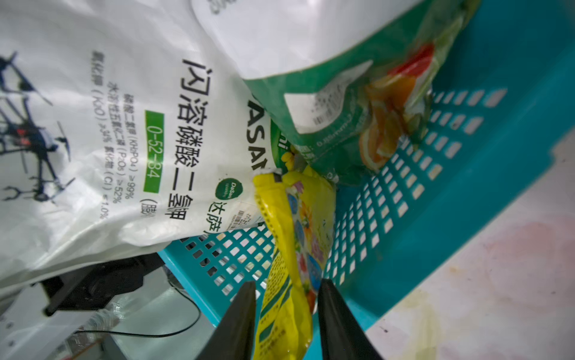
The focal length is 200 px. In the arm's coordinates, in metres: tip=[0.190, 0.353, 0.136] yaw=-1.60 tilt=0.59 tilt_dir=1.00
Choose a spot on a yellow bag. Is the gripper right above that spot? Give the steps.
Yellow bag: pixel (282, 329)
Where the gripper would land: (286, 291)
Gap right in the picture ≈ 0.009 m
Gap up in the picture ≈ 0.001 m
Picture right, in the arm's axes = (cos(yaw), sin(yaw)) = (cos(-1.60), sin(-1.60)) = (-0.029, -1.000)
Picture up, in the arm's axes = (-sin(yaw), cos(yaw)) = (1.000, -0.029)
Move = gap right · picture right + gap up · picture up = 0.009 · (-0.029, -1.000) + 0.001 · (1.000, -0.029) = (0.001, -0.009) m
Goal = tip + move = (0.190, 0.353) + (0.001, -0.009) = (0.191, 0.344) m
Length of the move = √(0.001² + (-0.009)²) = 0.009 m
Lined up (within 0.02 m)? 0.009 < 0.02, so yes
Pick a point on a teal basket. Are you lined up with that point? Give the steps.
Teal basket: pixel (504, 111)
Where the gripper would land: (286, 291)
Gap right in the picture ≈ 0.069 m
Gap up in the picture ≈ 0.075 m
Picture right, in the arm's axes = (cos(yaw), sin(yaw)) = (cos(-1.60), sin(-1.60)) = (-0.029, -1.000)
Picture up, in the arm's axes = (-sin(yaw), cos(yaw)) = (1.000, -0.029)
Move = gap right · picture right + gap up · picture up = 0.069 · (-0.029, -1.000) + 0.075 · (1.000, -0.029) = (0.073, -0.071) m
Goal = tip + move = (0.190, 0.353) + (0.073, -0.071) = (0.263, 0.282) m
Length of the move = √(0.073² + (-0.071)²) = 0.102 m
Lined up (within 0.02 m)? 0.102 ≥ 0.02, so no
